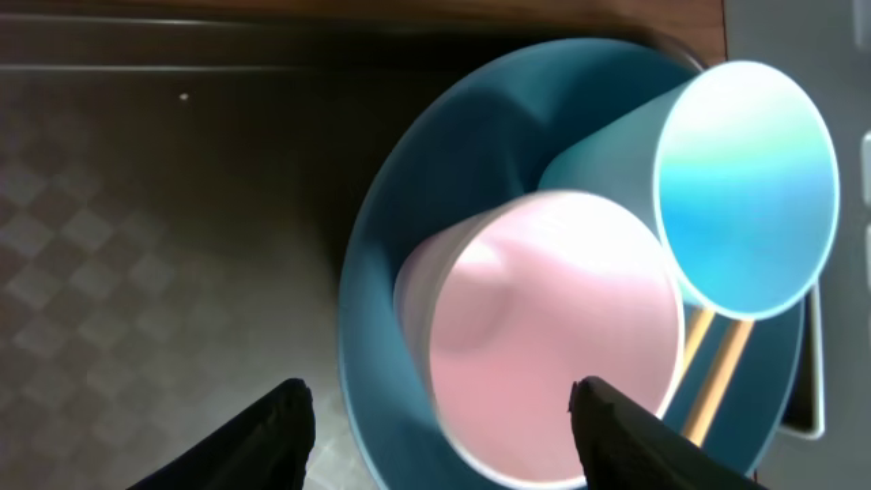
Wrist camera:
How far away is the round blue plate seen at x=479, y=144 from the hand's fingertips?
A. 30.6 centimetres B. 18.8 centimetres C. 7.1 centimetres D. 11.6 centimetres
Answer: D. 11.6 centimetres
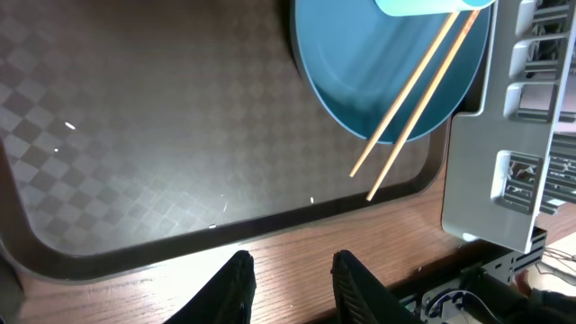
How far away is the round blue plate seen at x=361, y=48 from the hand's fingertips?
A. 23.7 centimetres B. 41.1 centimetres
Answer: A. 23.7 centimetres
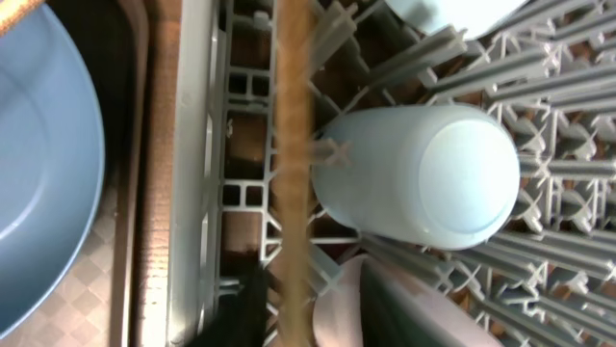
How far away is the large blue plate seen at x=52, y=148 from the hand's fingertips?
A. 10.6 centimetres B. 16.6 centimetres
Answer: B. 16.6 centimetres
